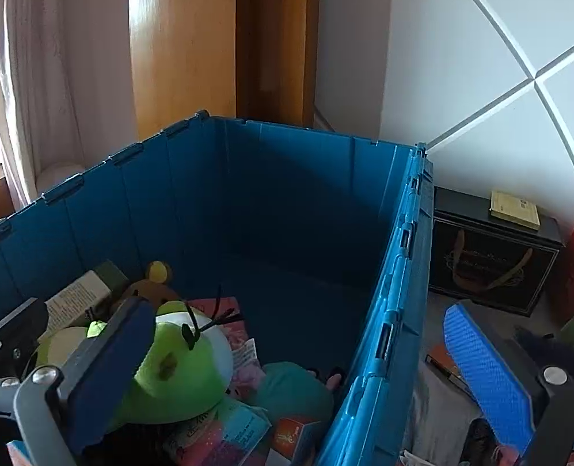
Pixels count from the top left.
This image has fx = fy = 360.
further back: the spot at pixel column 390, row 307 or the spot at pixel column 382, row 126: the spot at pixel column 382, row 126
real distance the spot at pixel column 204, row 458 to the spot at pixel column 382, row 126: 658 mm
deeper object, the spot at pixel column 237, row 394 vs the spot at pixel column 158, row 413: the spot at pixel column 237, row 394
